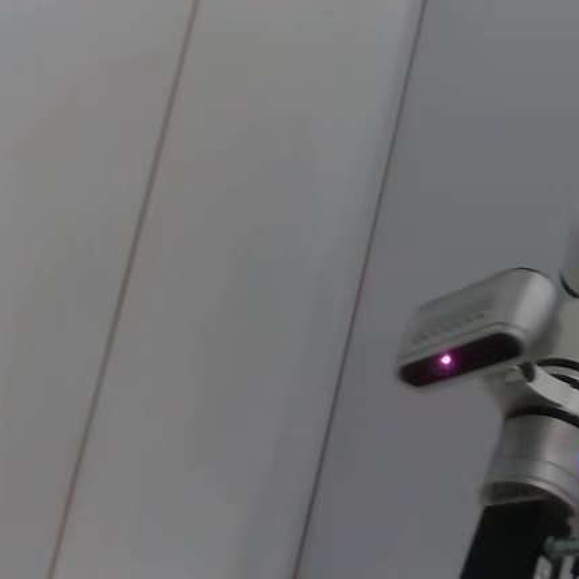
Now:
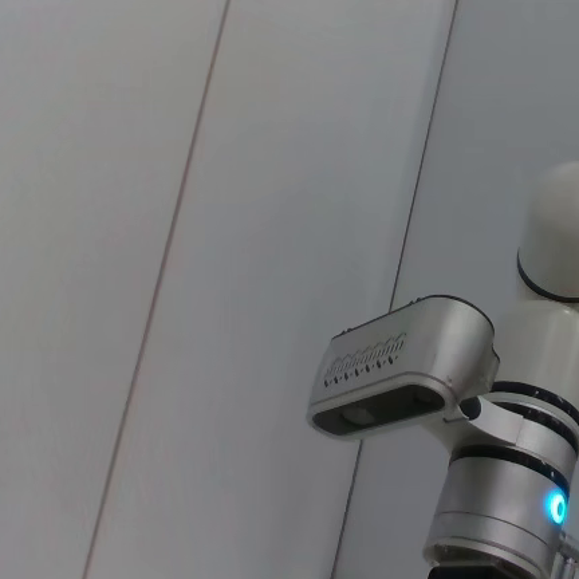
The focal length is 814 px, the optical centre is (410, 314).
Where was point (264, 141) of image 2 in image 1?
[230, 154]
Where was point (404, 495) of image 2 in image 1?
[368, 503]
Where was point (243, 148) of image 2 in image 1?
[208, 162]
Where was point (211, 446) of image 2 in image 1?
[174, 468]
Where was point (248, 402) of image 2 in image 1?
[212, 420]
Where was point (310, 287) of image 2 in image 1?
[275, 299]
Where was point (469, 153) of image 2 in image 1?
[436, 158]
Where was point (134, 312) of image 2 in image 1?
[96, 339]
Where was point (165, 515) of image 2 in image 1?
[128, 540]
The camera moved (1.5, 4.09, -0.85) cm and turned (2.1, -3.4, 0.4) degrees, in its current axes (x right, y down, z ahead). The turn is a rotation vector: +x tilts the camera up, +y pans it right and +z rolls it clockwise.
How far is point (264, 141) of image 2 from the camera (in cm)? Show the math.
Match in image 1: (230, 154)
Lens distortion: small
With the camera's turn undone = (230, 154) rotated by (-2.1, 3.4, -0.4) degrees = (280, 187)
Shift in y = 187 - 141 = 46 px
Pixels from centre = 187 - 314 = -127 px
Depth = (focal length * move down - pixels from centre * move ahead) / shift = (814 * 4.09 - (-127) * (-0.85)) / 46 = (3329.26 - 107.95) / 46 = 3221.31 / 46 = 70.0 cm
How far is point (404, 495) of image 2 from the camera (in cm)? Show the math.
Match in image 1: (368, 503)
Lens distortion: small
With the camera's turn undone = (368, 503) rotated by (-2.1, 3.4, -0.4) degrees = (418, 535)
Shift in y = 535 - 495 = 40 px
Pixels from centre = 535 - 314 = 221 px
Depth = (focal length * move down - pixels from centre * move ahead) / shift = (814 * 4.09 - 221 * (-0.85)) / 40 = (3329.26 - (-187.85)) / 40 = 3517.11 / 40 = 87.9 cm
